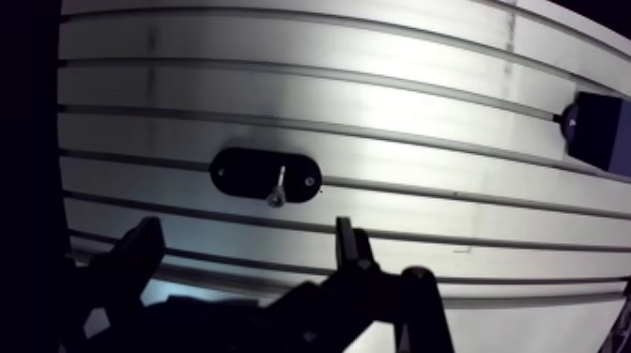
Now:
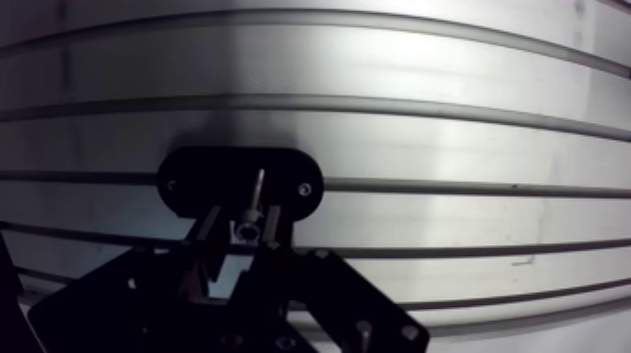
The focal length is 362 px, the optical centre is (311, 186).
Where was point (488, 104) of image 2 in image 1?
[435, 135]
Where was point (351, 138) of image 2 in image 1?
[342, 151]
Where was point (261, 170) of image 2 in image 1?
[283, 166]
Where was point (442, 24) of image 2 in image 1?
[407, 82]
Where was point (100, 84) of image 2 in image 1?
[177, 98]
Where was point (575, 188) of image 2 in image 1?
[503, 198]
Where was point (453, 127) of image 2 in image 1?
[409, 149]
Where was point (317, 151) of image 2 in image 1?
[319, 158]
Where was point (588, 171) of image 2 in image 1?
[514, 186]
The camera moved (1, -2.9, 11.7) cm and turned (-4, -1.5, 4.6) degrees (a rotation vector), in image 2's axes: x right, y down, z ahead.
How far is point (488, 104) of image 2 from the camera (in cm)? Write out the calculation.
Same point in image 1: (435, 135)
Lens distortion: too large to triangulate
Depth by eye ≈ 20.0 cm
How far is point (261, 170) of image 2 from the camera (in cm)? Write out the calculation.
Same point in image 1: (283, 166)
Lens distortion: small
Corrected for the turn = (283, 166) rotated by (4, 1.5, -4.6) degrees = (290, 143)
Disparity in x = 290 - 261 = 29 px
Pixels from centre = 290 - 311 = -21 px
Depth = (focal length × move right - pixels from centre × move ahead) / disparity = (362 × 1 - (-21) × 11.7) / 29 = (362 - (-245.7)) / 29 = 607.7 / 29 = 21.0 cm
